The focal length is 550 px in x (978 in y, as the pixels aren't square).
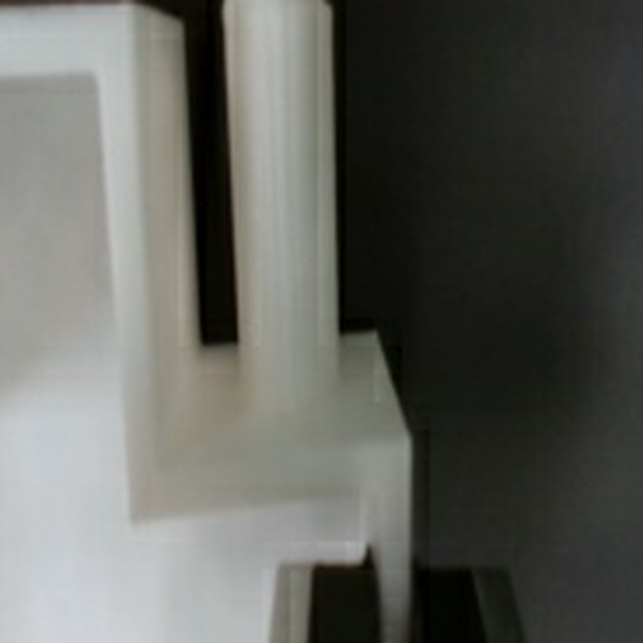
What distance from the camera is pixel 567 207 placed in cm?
9.7

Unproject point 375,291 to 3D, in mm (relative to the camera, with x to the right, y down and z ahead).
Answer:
(10, -3, 98)

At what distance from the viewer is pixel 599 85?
95 millimetres

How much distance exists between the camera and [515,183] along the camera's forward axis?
9.6 centimetres

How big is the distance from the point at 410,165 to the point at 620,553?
0.204ft

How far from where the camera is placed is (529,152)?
9.6cm

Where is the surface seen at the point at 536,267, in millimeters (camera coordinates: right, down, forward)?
(39, -6, 99)

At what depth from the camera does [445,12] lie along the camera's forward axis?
0.300ft

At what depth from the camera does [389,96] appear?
93 mm

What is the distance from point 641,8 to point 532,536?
0.06 metres

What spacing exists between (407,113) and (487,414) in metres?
0.04

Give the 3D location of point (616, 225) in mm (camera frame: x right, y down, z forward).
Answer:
(54, -10, 98)

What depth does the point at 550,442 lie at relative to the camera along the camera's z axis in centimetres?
10.4

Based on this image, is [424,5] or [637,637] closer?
[424,5]

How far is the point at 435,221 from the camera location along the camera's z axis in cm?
9.7

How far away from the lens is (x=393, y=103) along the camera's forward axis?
9.4cm

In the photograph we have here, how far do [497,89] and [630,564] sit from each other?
6.1cm

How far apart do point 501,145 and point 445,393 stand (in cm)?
2.7
